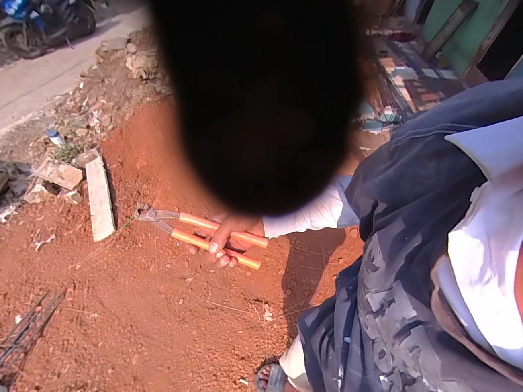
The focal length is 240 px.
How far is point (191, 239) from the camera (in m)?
0.385
